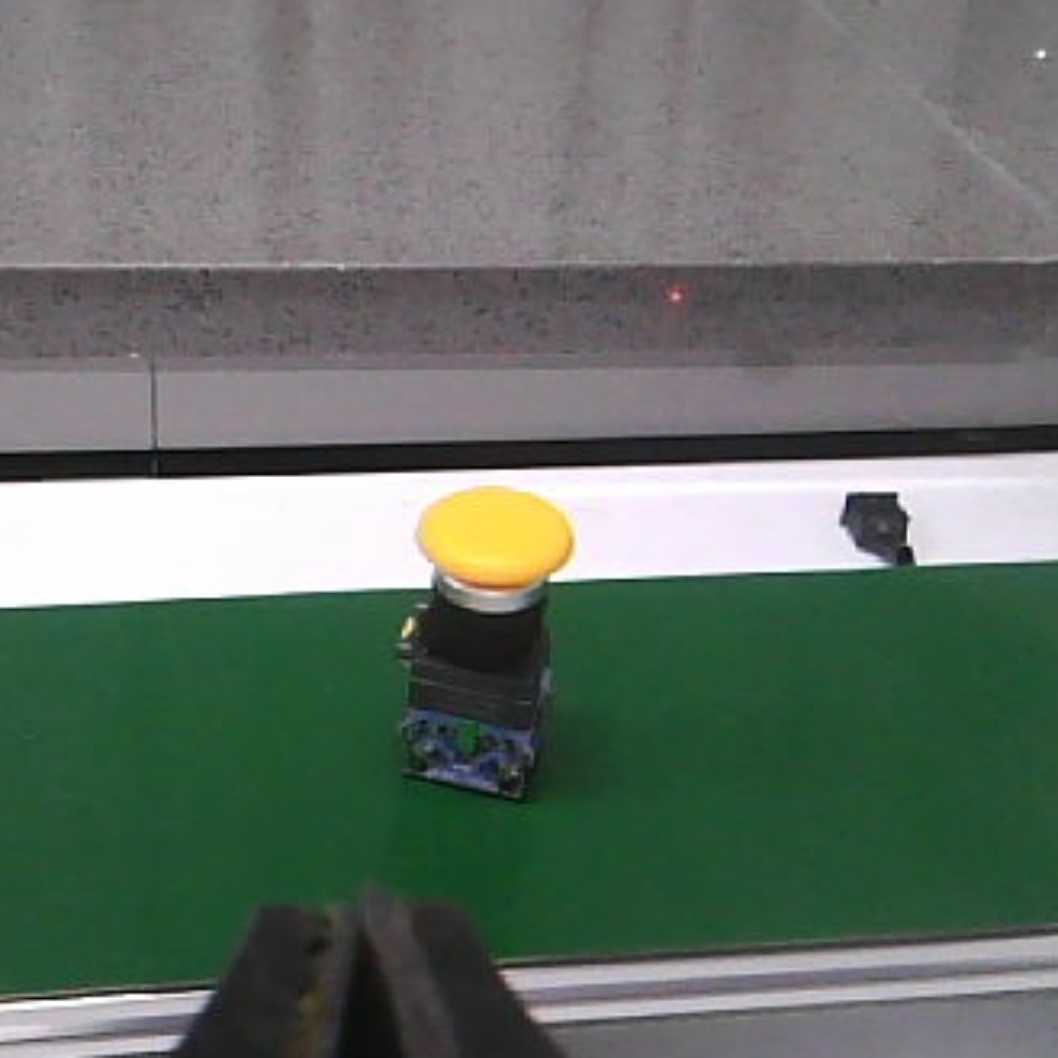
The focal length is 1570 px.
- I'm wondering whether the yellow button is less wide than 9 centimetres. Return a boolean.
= true
